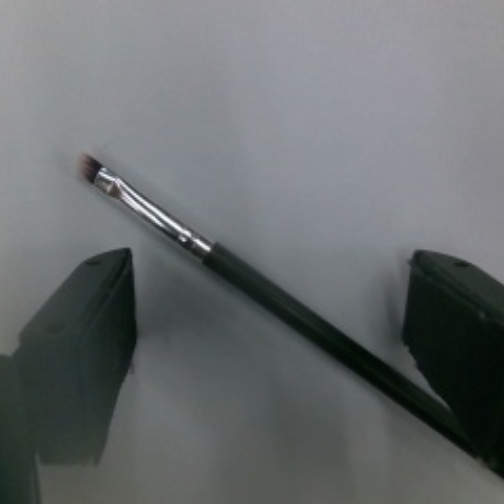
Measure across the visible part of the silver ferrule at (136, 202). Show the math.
Physical size ≈ 3.2 cm
Opposite edges: (96, 174), (208, 252)
Apparent size = √((208 − 96)² + (252 − 174)²) = 136 px
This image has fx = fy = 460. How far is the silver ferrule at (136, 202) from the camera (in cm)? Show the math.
Depth = focal length × physical size ÷ apparent size = 460 × 3.2 ÷ 136 = 10.8 cm
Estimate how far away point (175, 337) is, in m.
0.109
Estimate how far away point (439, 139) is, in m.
0.104
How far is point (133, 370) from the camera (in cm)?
10.9
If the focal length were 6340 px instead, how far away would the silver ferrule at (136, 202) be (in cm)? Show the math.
Depth = focal length × physical size ÷ apparent size = 6340 × 3.2 ÷ 136 = 149.2 cm
